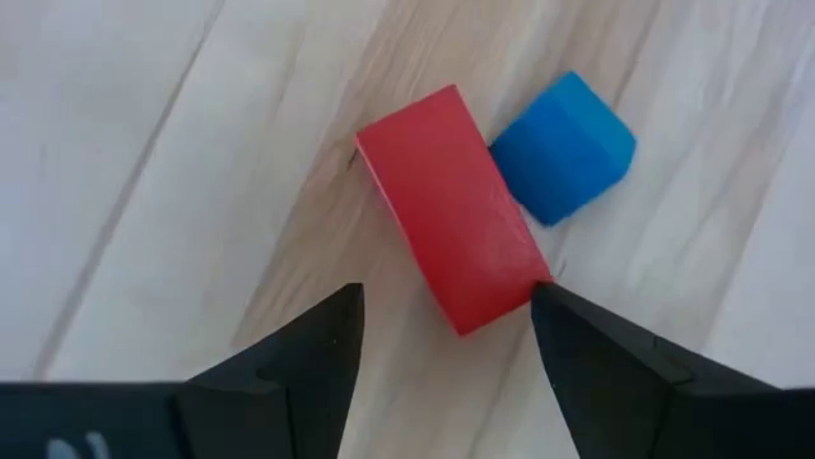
> Is the pointing axis of your fingers within 0.97 inches of the red block at <423, 148>?
nope
> Is the pointing axis of your fingers within 1 inch of the blue block at <564, 148>?
nope
> Approach-axis distance from fingertips to the red block at <423, 148>, please. I need it in inches. Digits only.
0.4
> how far forward along the approach axis is the blue block at <564, 148> relative to the finger tips
I need it in inches. Digits only.
0.6
